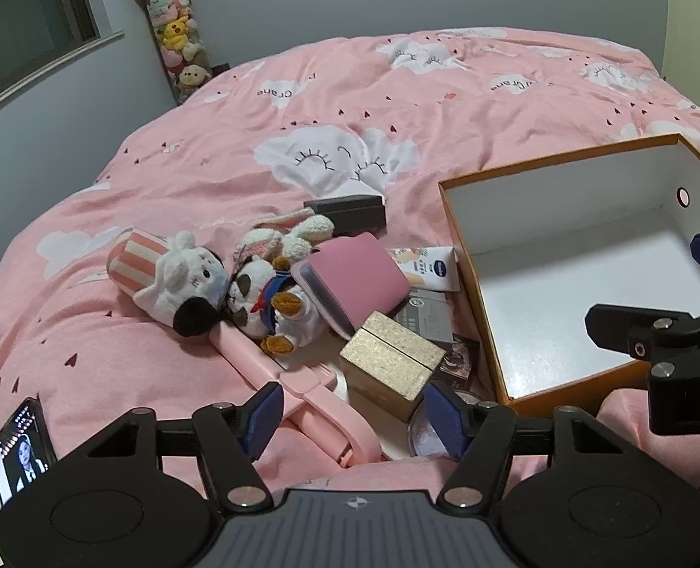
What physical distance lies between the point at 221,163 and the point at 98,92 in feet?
4.846

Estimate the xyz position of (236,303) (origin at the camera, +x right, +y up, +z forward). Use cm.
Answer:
(-9.8, -1.6, 30.8)

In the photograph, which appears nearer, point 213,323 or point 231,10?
point 213,323

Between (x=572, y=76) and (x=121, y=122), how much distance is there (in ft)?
6.304

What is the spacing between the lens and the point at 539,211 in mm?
355

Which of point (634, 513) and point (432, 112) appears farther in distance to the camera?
point (432, 112)

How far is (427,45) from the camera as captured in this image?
83.0cm

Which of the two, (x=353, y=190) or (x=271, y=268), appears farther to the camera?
(x=353, y=190)

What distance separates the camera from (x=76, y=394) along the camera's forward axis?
19.4 centimetres

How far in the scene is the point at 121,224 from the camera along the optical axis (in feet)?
1.344

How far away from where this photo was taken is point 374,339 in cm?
24.8

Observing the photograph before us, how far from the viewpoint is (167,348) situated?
27.2cm

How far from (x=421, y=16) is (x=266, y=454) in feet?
7.484

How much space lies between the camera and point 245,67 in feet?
3.512

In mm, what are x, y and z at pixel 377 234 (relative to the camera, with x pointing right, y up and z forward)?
(30, 55, 405)

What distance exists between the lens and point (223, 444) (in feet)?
0.252

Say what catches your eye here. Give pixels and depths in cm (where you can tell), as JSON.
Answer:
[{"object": "round clear lid", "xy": [426, 436]}, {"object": "black box", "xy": [350, 211], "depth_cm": 38.0}, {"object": "panda plush", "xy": [266, 303], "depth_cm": 28.3}, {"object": "pink case", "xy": [354, 278], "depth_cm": 29.4}, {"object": "lit screen", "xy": [21, 451]}, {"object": "pink stand", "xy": [305, 397], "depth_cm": 25.8}]

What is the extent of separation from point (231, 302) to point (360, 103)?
1.741 feet
